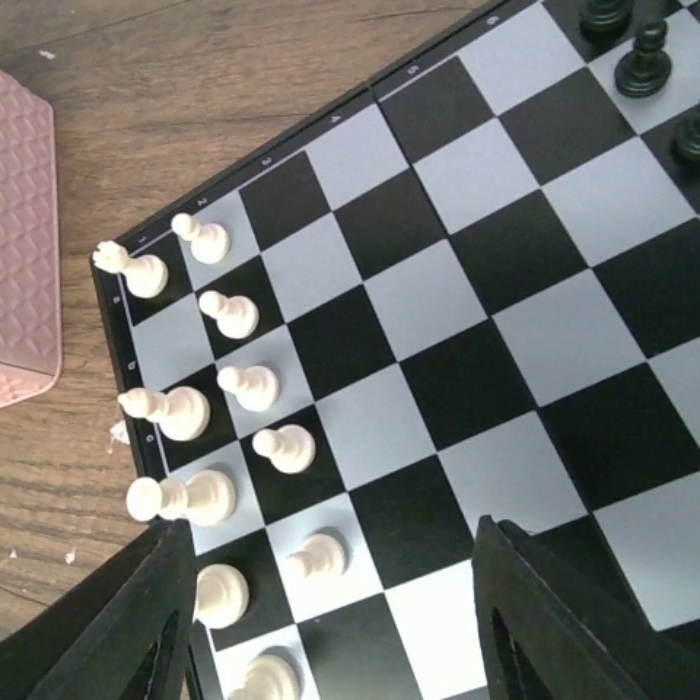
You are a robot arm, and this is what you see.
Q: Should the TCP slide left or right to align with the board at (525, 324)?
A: right
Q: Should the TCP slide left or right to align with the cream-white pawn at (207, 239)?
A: left
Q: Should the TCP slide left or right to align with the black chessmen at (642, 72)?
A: right
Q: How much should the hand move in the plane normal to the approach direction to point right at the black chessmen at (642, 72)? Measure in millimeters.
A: 93 to the right; 75 up
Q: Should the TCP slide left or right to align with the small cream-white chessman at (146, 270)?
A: left
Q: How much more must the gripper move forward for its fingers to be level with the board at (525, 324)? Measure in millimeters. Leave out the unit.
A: 89
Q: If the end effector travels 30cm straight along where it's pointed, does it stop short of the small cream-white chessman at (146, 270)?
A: No.
